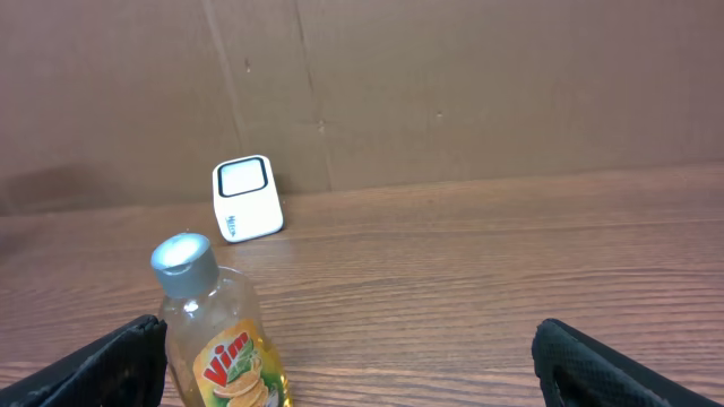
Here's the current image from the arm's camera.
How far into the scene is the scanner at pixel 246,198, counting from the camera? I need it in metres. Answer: About 0.519 metres
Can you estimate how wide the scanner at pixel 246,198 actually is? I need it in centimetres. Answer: About 8.9 centimetres
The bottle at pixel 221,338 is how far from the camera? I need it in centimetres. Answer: About 20.9 centimetres
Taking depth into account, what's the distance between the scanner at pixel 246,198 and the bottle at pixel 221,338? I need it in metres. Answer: About 0.331 metres
